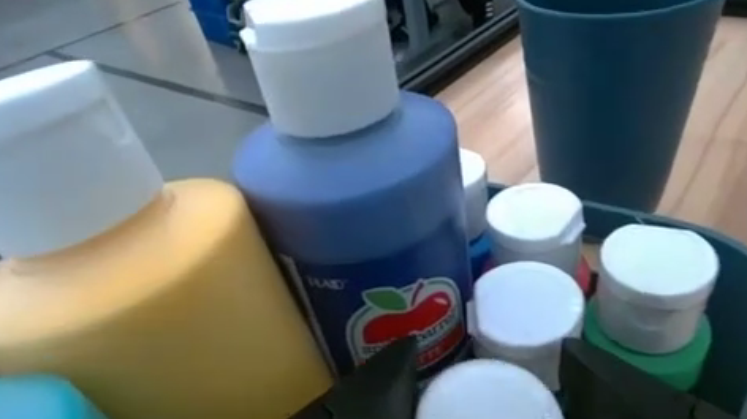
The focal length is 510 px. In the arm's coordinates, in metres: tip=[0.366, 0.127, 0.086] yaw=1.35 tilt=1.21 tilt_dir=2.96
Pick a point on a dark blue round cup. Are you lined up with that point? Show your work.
Dark blue round cup: pixel (616, 38)
Spot straight below the gripper: (493, 364)
Error right in the picture ≈ 0.056 m
Error up in the picture ≈ 0.130 m
Picture right, in the arm's axes = (cos(yaw), sin(yaw)) = (cos(1.35), sin(1.35)) = (0.219, 0.976)
Picture up, in the arm's axes = (-sin(yaw), cos(yaw)) = (-0.976, 0.219)
Move = error right · picture right + error up · picture up = 0.056 · (0.219, 0.976) + 0.130 · (-0.976, 0.219) = (-0.115, 0.083) m
New position = tip + move = (0.366, 0.127) + (-0.115, 0.083) = (0.251, 0.210) m
Length of the move = √((-0.115)² + 0.083²) = 0.142 m
Lined up (within 0.02 m)? 0.142 ≥ 0.02, so no
